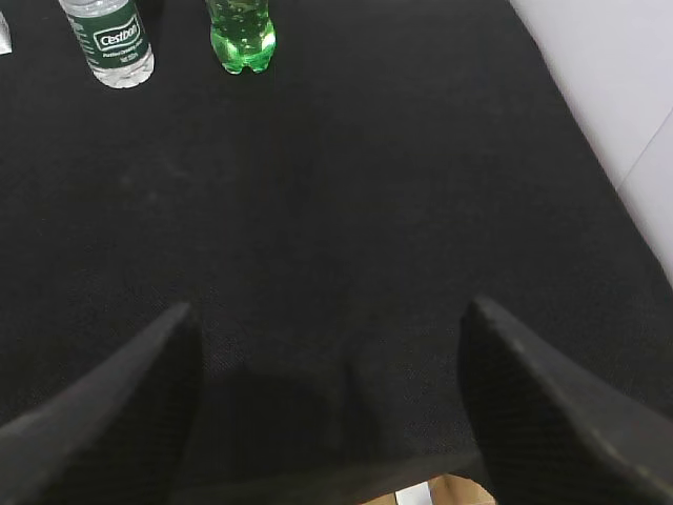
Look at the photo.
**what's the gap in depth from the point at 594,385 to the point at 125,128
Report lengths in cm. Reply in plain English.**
36.2 centimetres behind.

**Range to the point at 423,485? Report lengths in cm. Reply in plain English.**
32.6 centimetres or so.

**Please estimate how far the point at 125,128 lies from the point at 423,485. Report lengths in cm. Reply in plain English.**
The distance is about 36.0 centimetres.

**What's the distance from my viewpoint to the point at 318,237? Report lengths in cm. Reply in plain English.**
Around 38.8 centimetres.

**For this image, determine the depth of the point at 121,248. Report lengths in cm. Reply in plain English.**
37.7 centimetres or so.

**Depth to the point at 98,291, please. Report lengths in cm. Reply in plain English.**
Depth: 35.7 centimetres.

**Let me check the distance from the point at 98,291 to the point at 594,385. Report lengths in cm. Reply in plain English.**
approx 34.4 centimetres

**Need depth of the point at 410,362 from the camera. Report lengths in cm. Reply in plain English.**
The point at 410,362 sits about 33.8 centimetres away.

